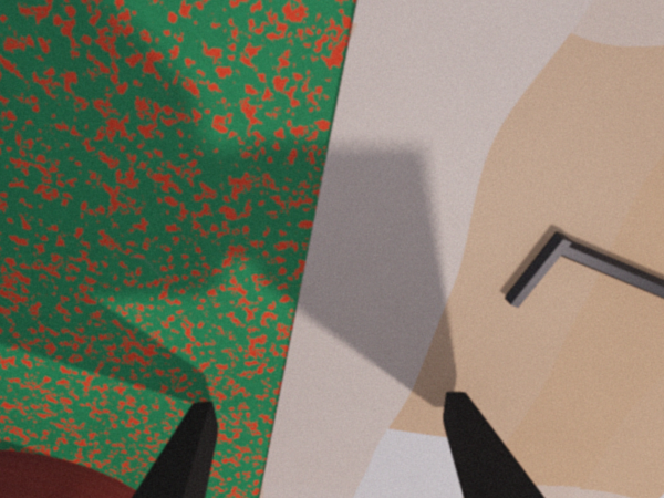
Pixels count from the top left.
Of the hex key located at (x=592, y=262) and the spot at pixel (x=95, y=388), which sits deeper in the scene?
The farther one is the spot at pixel (x=95, y=388).
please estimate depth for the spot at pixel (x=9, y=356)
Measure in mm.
The depth is 118 mm.
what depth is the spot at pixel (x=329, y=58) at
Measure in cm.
Close to 8.0 cm.
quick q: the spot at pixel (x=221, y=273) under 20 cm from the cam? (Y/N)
Y.
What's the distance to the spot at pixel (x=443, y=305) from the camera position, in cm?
Estimated at 10.7 cm.
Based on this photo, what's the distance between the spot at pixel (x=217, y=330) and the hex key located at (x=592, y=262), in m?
Around 0.089 m.
